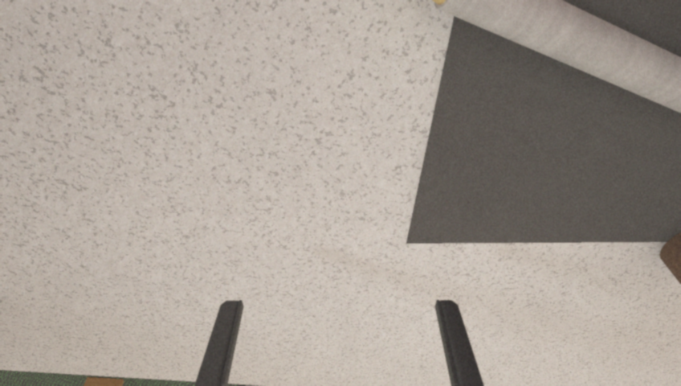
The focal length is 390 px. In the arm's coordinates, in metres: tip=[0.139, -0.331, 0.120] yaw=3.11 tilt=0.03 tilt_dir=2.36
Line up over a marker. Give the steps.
Marker: pixel (579, 43)
Where the gripper would land: (337, 226)
Offset right in the picture ≈ 0.058 m
Offset up in the picture ≈ 0.077 m
Picture right, in the arm's axes = (cos(yaw), sin(yaw)) = (cos(3.11), sin(3.11)) = (-1.000, 0.032)
Picture up, in the arm's axes = (-sin(yaw), cos(yaw)) = (-0.032, -1.000)
Move = offset right × picture right + offset up × picture up = 0.058 × (-1.000, 0.032) + 0.077 × (-0.032, -1.000) = (-0.060, -0.075) m
Target = tip + move = (0.139, -0.331) + (-0.060, -0.075) = (0.079, -0.406) m
Distance to move = √((-0.060)² + (-0.075)²) = 0.096 m
Lined up before the move (within 0.02 m)? 0.096 ≥ 0.02, so no
